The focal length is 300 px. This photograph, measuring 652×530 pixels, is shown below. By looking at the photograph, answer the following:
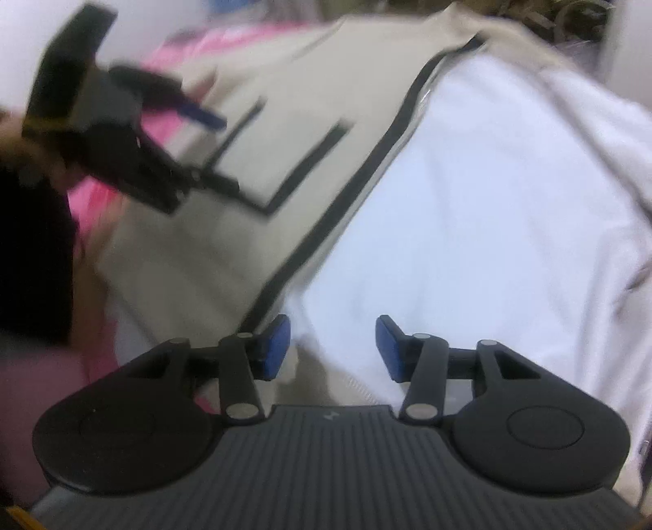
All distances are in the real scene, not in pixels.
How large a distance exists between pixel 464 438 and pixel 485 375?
0.086ft

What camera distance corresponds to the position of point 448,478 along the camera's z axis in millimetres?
40

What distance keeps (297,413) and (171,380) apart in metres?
0.04

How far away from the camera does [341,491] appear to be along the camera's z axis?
39 millimetres

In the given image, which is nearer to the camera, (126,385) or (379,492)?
(379,492)

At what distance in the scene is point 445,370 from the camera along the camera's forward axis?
0.08m

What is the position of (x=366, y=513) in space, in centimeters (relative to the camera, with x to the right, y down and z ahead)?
(0.5, 3.8, 3.5)

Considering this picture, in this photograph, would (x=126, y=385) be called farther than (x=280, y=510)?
Yes

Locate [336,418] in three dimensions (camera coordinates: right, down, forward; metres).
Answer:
(0.001, 0.032, 0.059)

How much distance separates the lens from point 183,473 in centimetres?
3.9

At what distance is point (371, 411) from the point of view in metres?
0.06

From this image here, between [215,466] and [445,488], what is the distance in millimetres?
40

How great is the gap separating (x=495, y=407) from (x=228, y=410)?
0.196 feet

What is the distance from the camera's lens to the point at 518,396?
0.06 m

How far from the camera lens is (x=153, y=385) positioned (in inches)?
2.42

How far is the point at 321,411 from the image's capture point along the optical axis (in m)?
0.06

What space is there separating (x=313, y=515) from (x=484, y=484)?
1.14 inches

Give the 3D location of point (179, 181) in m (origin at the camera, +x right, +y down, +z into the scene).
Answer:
(-0.111, -0.061, 0.195)

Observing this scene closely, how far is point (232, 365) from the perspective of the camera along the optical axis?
0.08 m

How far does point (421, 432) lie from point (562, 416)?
3.5cm
